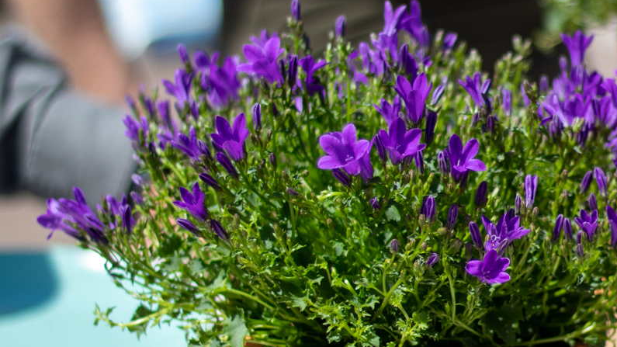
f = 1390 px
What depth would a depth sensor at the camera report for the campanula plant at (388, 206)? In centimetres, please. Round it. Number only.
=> 49
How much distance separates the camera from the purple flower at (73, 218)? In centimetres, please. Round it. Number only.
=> 53
